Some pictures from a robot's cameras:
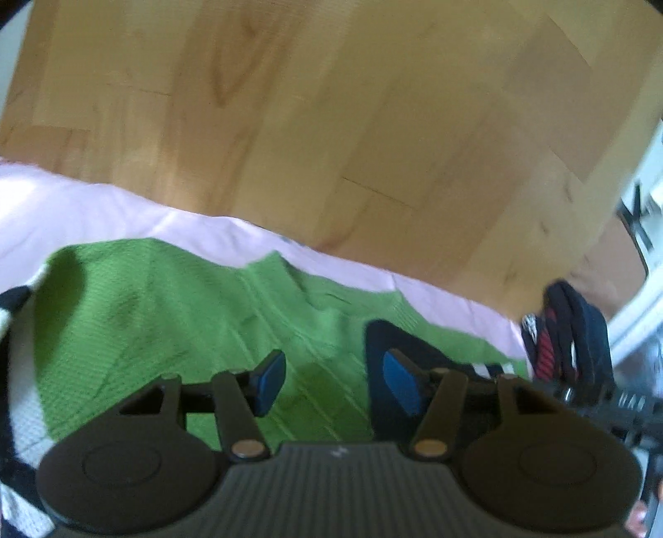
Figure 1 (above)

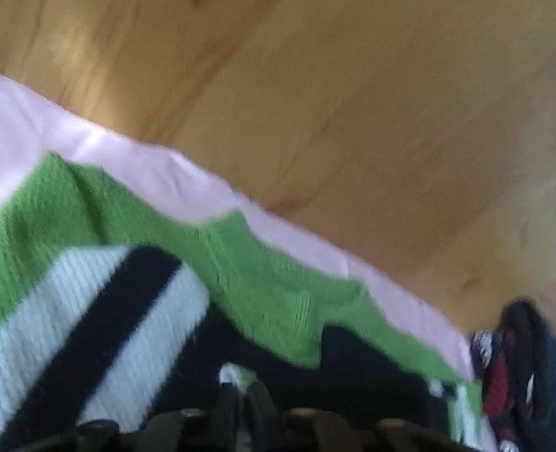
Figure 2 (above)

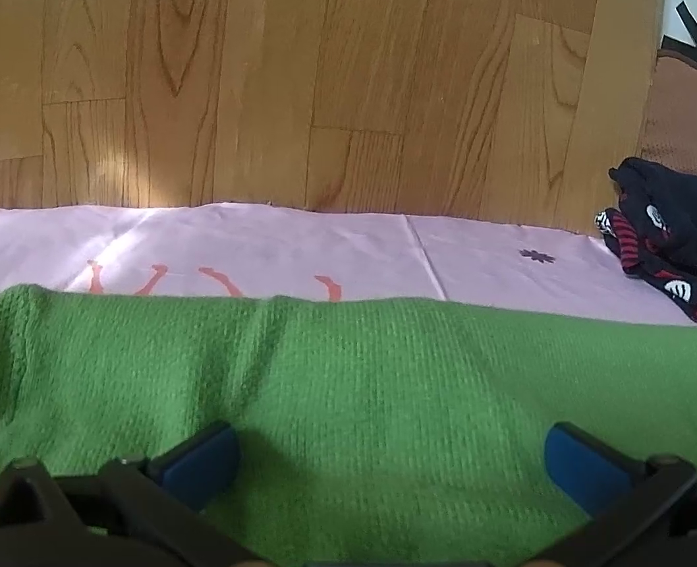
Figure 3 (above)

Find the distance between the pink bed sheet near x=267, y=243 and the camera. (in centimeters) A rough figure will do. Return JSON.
{"value_cm": 36}
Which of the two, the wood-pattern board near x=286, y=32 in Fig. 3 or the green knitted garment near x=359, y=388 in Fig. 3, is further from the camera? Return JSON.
{"value": "wood-pattern board"}
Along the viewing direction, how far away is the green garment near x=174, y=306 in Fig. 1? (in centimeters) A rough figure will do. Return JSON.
{"value_cm": 16}
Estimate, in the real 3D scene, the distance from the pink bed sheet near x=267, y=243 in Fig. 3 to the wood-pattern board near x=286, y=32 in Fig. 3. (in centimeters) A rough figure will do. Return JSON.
{"value_cm": 19}
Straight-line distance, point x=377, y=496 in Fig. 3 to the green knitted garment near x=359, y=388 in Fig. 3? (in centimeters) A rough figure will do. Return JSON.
{"value_cm": 4}
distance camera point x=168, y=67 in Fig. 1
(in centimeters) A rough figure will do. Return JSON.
{"value_cm": 18}
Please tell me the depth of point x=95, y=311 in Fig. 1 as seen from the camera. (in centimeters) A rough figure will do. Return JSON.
{"value_cm": 13}
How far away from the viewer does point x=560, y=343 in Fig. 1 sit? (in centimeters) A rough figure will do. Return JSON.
{"value_cm": 28}
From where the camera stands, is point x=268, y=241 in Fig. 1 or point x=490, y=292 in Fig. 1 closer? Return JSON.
{"value": "point x=268, y=241 in Fig. 1"}
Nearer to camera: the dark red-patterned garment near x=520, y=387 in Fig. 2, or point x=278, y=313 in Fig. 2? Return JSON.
{"value": "point x=278, y=313 in Fig. 2"}
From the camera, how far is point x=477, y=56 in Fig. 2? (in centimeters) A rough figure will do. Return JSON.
{"value_cm": 26}
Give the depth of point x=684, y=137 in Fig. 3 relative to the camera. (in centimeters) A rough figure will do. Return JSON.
{"value_cm": 45}
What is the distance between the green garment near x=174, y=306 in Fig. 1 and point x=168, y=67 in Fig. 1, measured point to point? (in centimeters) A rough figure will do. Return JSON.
{"value_cm": 20}
